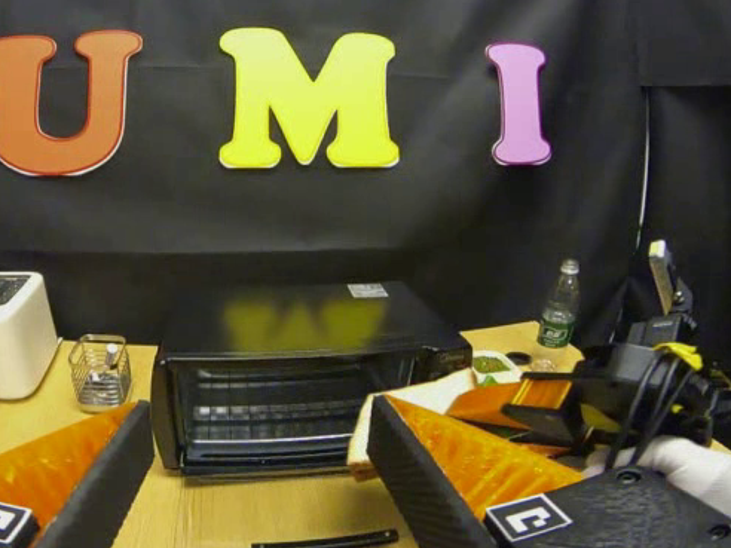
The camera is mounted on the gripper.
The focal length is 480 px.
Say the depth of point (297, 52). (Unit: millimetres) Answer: 734 mm.
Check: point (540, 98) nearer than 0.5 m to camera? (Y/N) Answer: N.
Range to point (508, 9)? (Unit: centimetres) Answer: 82.8 cm.
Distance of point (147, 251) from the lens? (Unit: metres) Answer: 0.733 m.
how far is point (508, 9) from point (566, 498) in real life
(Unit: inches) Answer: 40.8 in.
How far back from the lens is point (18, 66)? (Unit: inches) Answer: 22.1 in.
